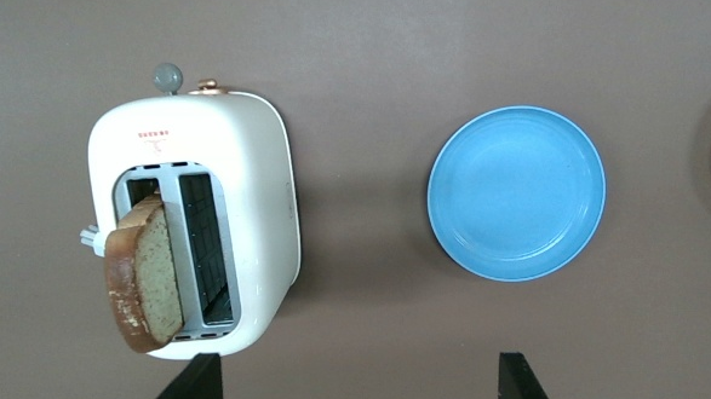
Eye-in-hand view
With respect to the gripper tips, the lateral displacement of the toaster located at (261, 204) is 3.9 inches left.
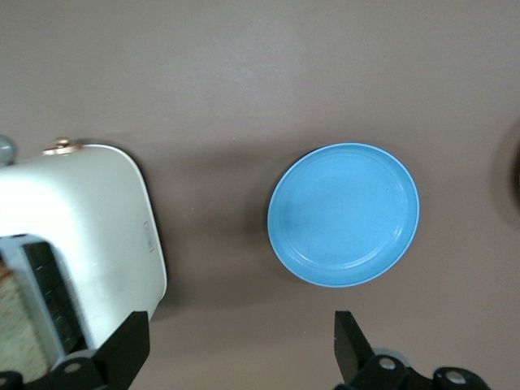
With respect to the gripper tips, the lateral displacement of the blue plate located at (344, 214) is 4.7 inches right.
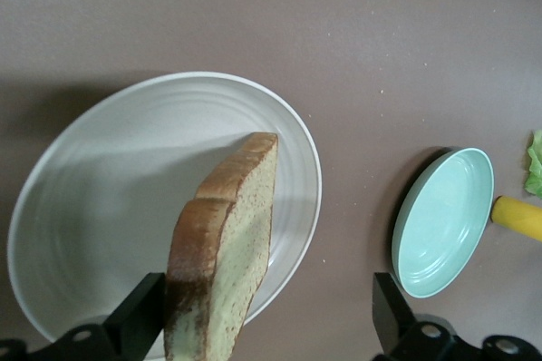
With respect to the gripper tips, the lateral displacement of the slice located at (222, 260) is 0.7 inches left.
